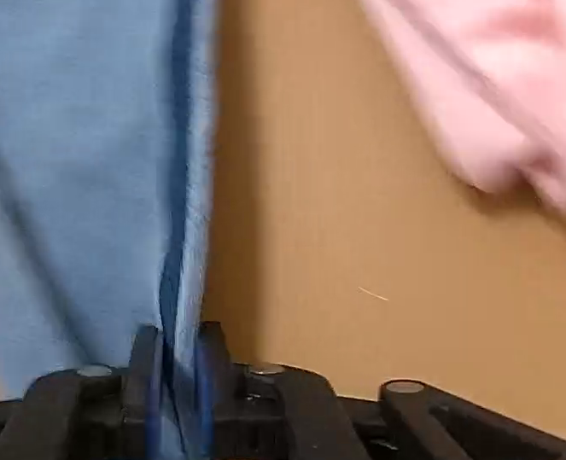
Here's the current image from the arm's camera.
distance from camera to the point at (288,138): 18.9 centimetres
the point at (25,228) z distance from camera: 17.0 centimetres
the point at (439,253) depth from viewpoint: 17.0 centimetres
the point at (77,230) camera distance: 16.7 centimetres
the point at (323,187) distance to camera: 18.3 centimetres
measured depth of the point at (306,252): 17.9 centimetres
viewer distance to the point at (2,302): 16.2 centimetres
